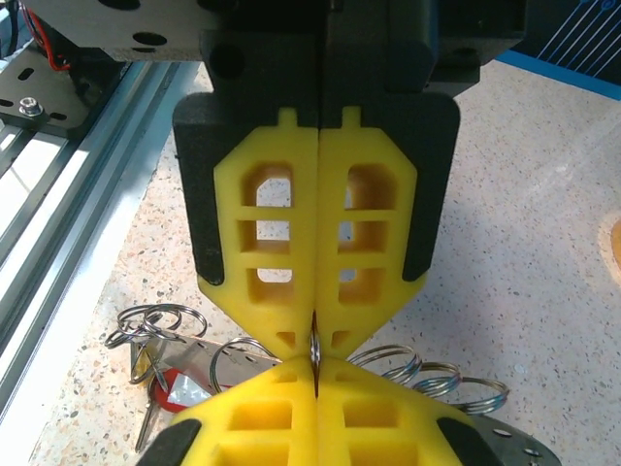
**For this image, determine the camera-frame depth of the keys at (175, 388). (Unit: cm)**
19.2 cm from the camera.

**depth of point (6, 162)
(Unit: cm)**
Around 25.0 cm.

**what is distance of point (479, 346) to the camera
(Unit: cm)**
I'd say 26.9 cm.

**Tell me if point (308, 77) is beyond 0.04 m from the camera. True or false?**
true

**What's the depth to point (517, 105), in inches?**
About 19.2 in from the camera.

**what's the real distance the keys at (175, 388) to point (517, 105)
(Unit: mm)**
Straight line: 512 mm.

